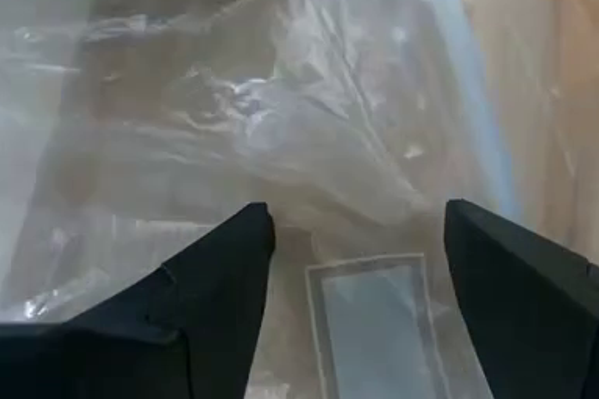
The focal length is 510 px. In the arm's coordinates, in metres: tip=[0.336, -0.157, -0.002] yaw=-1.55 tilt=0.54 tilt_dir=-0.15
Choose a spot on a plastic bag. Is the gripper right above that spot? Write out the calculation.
Plastic bag: pixel (89, 83)
Spot straight below the gripper: (356, 225)
Gap right in the picture: about -0.060 m
Gap up in the picture: about 0.031 m
Picture right, in the arm's axes = (cos(yaw), sin(yaw)) = (cos(-1.55), sin(-1.55)) = (0.021, -1.000)
Picture up, in the arm's axes = (-sin(yaw), cos(yaw)) = (1.000, 0.021)
Move = gap right * picture right + gap up * picture up = -0.060 * (0.021, -1.000) + 0.031 * (1.000, 0.021) = (0.030, 0.061) m
Target = tip + move = (0.336, -0.157) + (0.030, 0.061) = (0.366, -0.096) m
Distance to move = sqrt(0.030^2 + 0.061^2) = 0.068 m
Lined up (within 0.02 m)? 0.068 >= 0.02, so no
